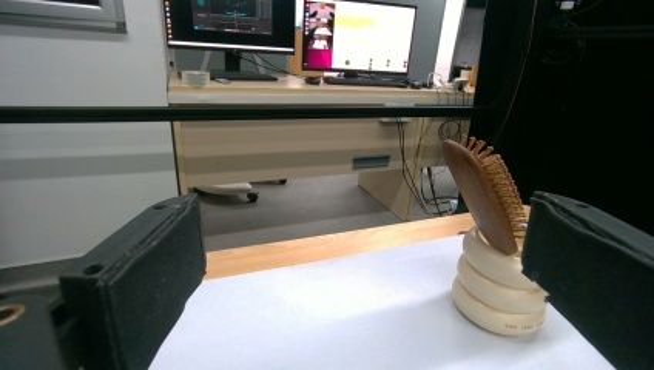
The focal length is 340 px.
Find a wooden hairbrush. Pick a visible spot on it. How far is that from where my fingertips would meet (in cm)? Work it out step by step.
Where the fingertips would meet: pixel (358, 204), depth ~ 11.2 cm
Wooden hairbrush: pixel (477, 167), depth ~ 29.9 cm
Ahead = object depth - fingertip depth = 29.9 - 11.2 = 18.7 cm
Right of the fingertips ~ 12.5 cm
Down from the fingertips ~ -2.2 cm
Straight-line distance = sqrt(ahead**2 + right**2 + down**2) = sqrt(18.7**2 + 12.5**2 + (-2.2)**2) = 22.6 cm
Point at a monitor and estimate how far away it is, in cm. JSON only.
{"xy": [357, 33], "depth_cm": 172.9}
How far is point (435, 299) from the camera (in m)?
0.419
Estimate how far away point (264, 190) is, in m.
2.151
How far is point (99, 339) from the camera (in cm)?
5.6
